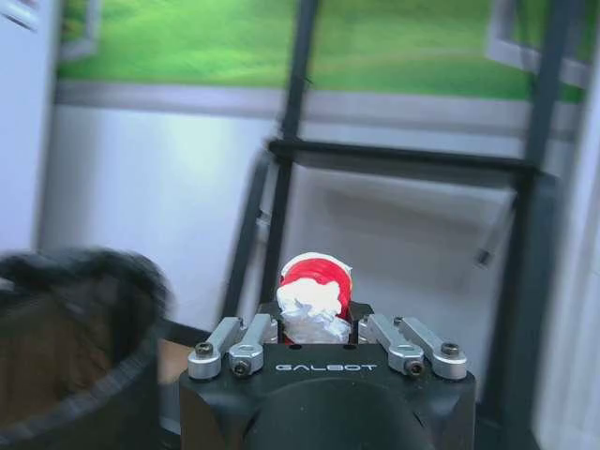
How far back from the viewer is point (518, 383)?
54.9 centimetres

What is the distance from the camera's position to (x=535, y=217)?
58.3 centimetres

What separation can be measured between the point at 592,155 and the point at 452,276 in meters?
0.366

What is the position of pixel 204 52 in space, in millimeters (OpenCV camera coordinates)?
(-262, -514, 1064)

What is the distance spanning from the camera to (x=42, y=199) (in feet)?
4.134

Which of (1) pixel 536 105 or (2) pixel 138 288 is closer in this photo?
(2) pixel 138 288

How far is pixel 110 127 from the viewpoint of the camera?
117.1cm

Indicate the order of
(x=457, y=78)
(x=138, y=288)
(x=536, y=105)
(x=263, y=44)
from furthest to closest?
1. (x=263, y=44)
2. (x=457, y=78)
3. (x=536, y=105)
4. (x=138, y=288)

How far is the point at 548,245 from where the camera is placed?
22.47 inches

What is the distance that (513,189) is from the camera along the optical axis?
29.22 inches

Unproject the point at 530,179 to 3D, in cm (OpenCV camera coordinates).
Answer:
(39.4, -8.2, 60.8)

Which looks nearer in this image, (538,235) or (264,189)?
(538,235)

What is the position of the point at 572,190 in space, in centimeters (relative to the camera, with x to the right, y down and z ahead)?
(53.6, -7.3, 70.2)

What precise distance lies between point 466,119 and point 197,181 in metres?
0.734

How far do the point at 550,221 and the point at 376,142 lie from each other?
0.447m

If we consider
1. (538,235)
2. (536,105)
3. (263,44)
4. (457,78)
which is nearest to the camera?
(538,235)

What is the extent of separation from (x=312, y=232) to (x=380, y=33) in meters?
0.533

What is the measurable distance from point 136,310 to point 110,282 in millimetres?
49

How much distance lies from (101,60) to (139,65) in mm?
150

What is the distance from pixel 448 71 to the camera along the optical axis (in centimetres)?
86.9

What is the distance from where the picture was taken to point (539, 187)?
59.0 centimetres

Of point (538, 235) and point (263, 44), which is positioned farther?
point (263, 44)

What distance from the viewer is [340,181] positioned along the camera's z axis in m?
0.955
